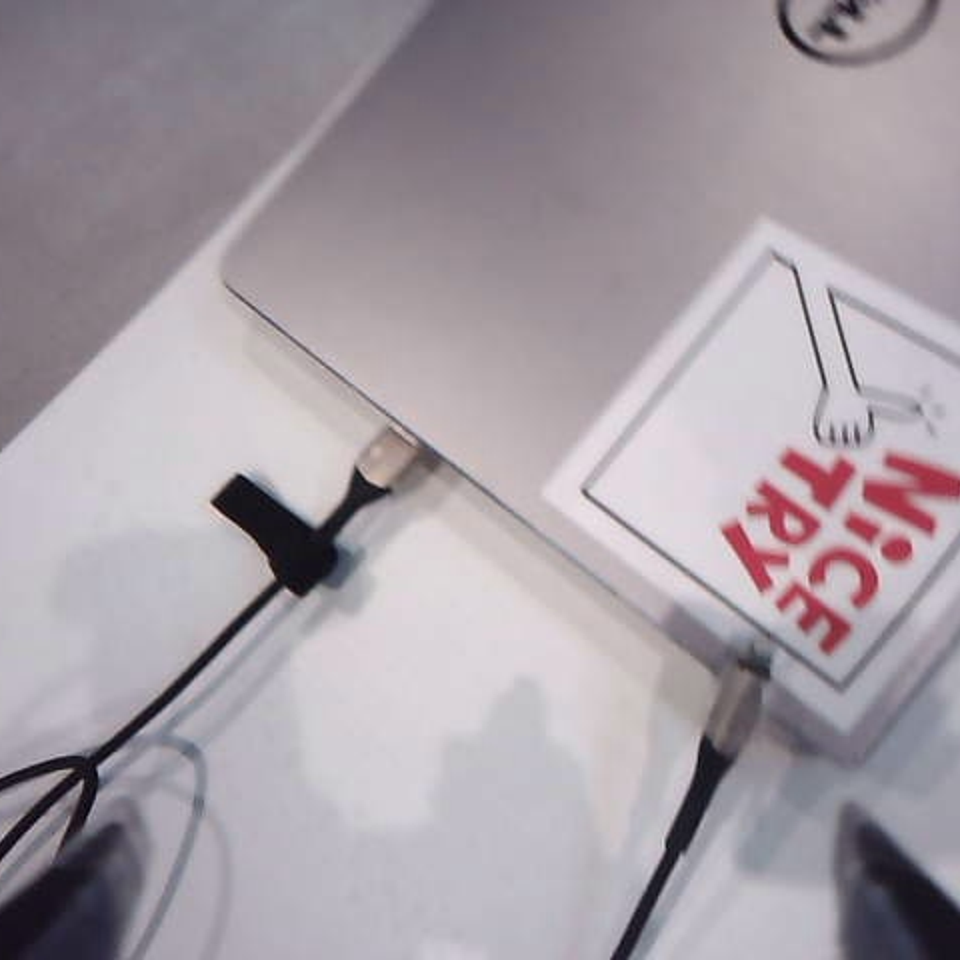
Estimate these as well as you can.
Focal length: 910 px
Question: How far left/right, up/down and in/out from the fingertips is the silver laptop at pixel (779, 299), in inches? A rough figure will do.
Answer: 2 in right / 0 in up / 6 in forward.

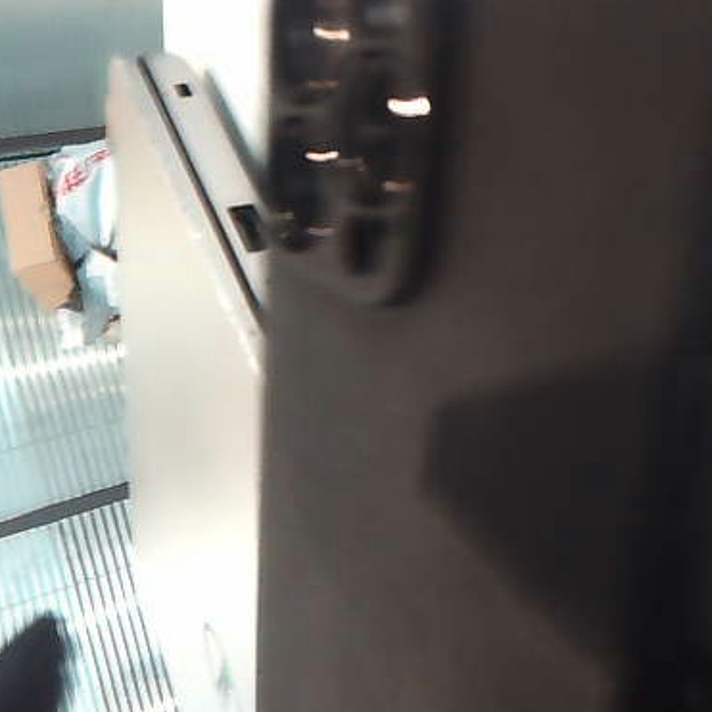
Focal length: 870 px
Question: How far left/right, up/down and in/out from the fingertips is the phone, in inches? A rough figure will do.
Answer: 1 in right / 2 in up / 1 in forward.

